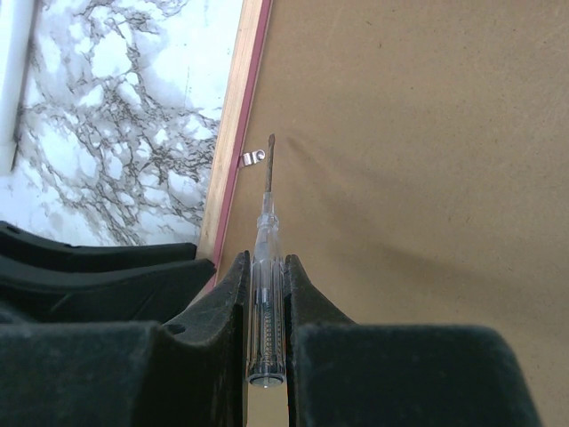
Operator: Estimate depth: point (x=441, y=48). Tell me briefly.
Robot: 17 cm, roughly.
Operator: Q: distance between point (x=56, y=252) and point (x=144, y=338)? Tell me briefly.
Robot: About 21 cm apart.
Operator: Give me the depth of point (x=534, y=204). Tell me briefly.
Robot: The camera is 15 cm from point (x=534, y=204).
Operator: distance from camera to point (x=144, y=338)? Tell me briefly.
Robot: 4 cm.
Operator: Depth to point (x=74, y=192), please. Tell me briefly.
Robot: That's 36 cm.
